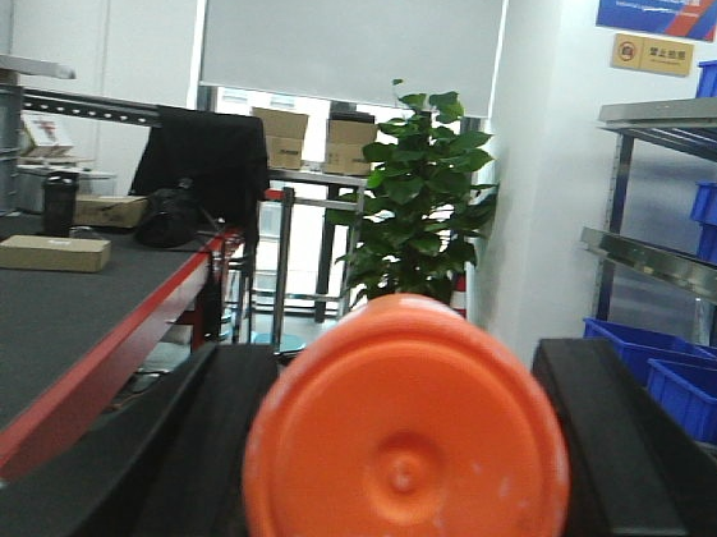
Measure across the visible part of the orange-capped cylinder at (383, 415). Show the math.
Actual size ≈ 4.1 cm
Endpoints: (256, 415), (555, 415)
Apparent size = 555 − 256 = 299 px
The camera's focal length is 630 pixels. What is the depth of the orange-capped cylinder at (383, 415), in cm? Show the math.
Depth = focal length × actual size ÷ apparent size = 630 × 4.1 ÷ 299 = 8.6 cm
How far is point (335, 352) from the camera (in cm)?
8.8
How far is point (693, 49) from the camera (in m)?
2.782
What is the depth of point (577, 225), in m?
2.785
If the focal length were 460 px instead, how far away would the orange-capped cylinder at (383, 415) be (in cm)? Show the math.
Depth = focal length × actual size ÷ apparent size = 460 × 4.1 ÷ 299 = 6.3 cm
